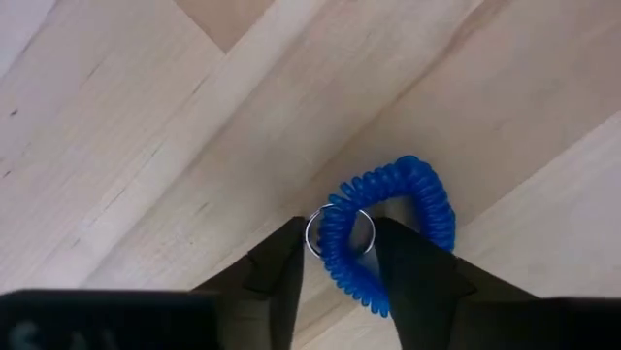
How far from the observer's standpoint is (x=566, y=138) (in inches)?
3.66

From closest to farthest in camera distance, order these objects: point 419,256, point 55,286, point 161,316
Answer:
1. point 161,316
2. point 419,256
3. point 55,286

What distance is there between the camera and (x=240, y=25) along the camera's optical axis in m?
0.092

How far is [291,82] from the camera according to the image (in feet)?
0.313

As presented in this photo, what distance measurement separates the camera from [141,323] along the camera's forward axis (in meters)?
0.035

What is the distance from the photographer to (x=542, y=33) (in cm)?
8.6

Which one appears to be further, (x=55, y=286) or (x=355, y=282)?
(x=55, y=286)

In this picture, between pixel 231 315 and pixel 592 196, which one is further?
pixel 592 196

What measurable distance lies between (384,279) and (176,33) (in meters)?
0.098

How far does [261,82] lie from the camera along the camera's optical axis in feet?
0.315

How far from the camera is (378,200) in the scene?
3.67 inches

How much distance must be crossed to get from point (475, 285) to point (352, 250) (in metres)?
0.044

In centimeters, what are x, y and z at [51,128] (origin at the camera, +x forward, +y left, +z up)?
(10.6, 8.9, 1.7)

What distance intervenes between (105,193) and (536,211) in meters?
0.145

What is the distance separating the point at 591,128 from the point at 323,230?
8.5 centimetres

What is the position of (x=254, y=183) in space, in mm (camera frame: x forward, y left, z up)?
(105, 19, -2)

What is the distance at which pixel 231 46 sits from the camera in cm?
9.4

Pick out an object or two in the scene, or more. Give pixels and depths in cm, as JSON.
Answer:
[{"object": "blue spring keychain", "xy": [433, 206], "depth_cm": 9.0}]
